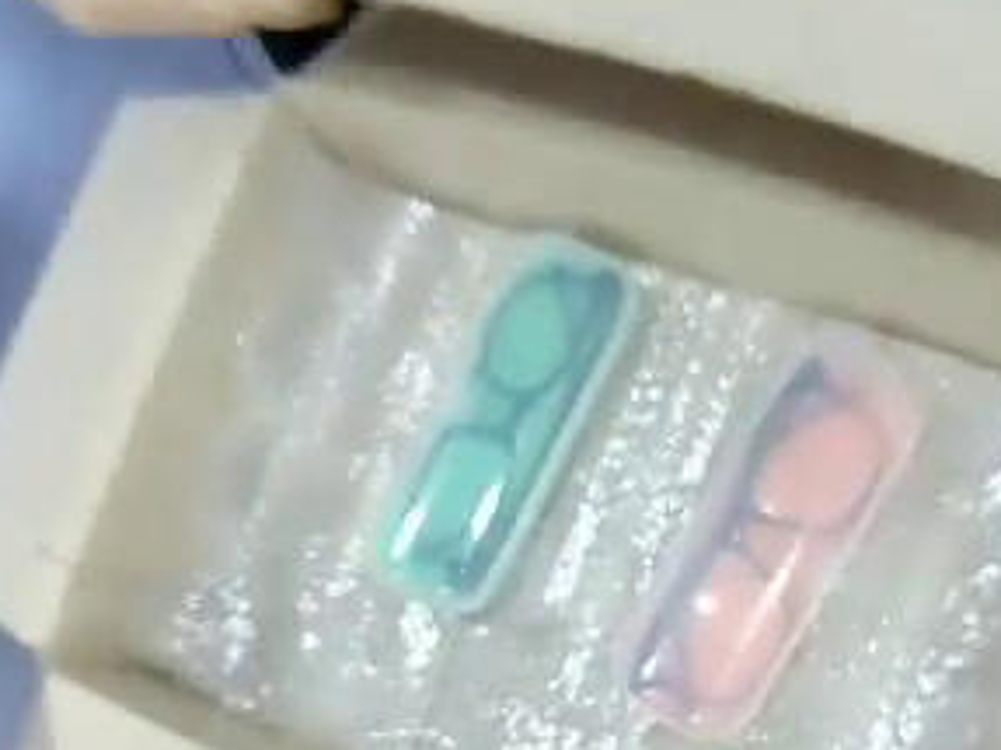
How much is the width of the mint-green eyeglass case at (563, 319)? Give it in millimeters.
around 56 millimeters

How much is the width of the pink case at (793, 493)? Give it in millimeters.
around 64 millimeters

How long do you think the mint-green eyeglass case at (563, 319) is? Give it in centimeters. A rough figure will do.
around 17 centimeters

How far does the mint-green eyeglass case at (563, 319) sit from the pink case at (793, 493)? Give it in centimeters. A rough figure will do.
around 12 centimeters

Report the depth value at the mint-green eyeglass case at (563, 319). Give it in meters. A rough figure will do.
around 0.53 meters

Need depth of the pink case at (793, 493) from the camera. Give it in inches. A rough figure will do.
around 20 inches

